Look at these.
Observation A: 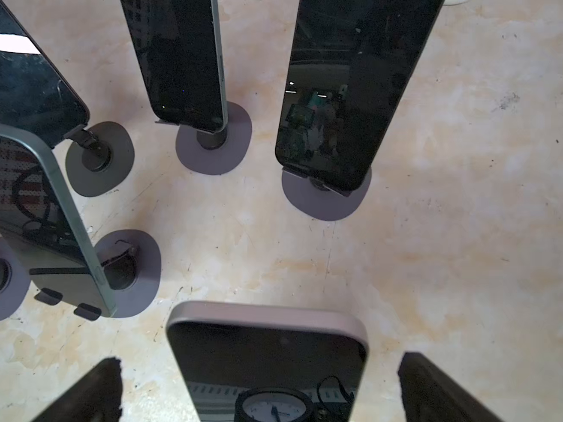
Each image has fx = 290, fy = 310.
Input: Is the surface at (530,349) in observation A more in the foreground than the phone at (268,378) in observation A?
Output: No
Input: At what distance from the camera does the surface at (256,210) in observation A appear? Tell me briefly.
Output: Roughly 11.3 in from the viewpoint.
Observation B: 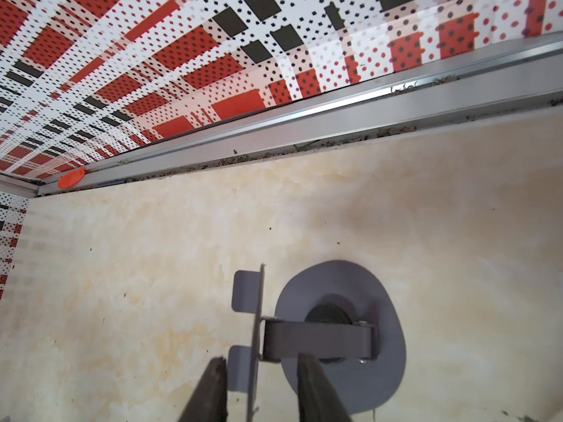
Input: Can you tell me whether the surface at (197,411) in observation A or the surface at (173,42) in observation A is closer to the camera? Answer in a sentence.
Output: The surface at (197,411) in observation A is the nearer one.
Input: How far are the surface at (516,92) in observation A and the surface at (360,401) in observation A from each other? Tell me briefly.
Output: I'd say 11.9 in.
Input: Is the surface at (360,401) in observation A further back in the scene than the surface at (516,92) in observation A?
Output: No
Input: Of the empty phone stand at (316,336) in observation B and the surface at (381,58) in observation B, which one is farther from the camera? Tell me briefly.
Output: It would be the surface at (381,58) in observation B.
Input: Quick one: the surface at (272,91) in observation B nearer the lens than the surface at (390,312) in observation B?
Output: No
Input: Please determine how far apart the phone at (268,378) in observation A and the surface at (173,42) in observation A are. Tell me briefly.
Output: That's roughly 8.2 in.
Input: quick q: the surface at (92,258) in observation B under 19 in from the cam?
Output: Yes
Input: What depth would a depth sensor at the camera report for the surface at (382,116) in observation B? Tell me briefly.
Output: Its depth is about 8.7 in.
